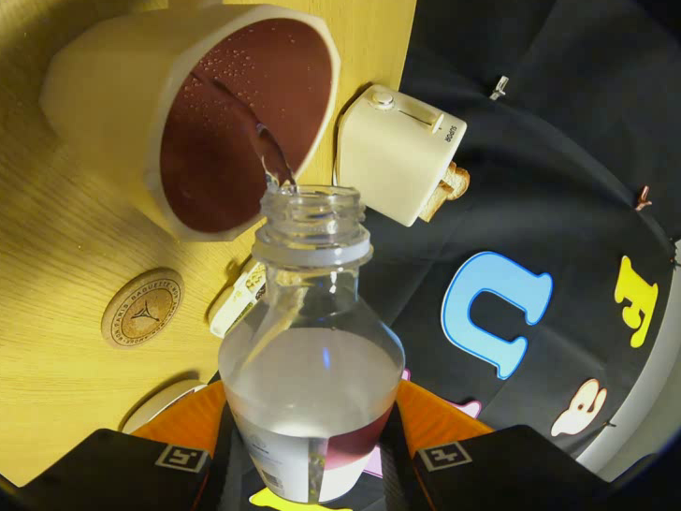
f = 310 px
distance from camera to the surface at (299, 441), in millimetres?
83 mm
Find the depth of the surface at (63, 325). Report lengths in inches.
5.3 in
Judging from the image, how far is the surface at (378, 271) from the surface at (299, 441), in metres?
0.626 m
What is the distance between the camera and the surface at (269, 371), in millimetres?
83 mm
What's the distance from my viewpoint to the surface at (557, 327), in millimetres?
676 mm
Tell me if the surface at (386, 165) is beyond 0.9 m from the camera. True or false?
false
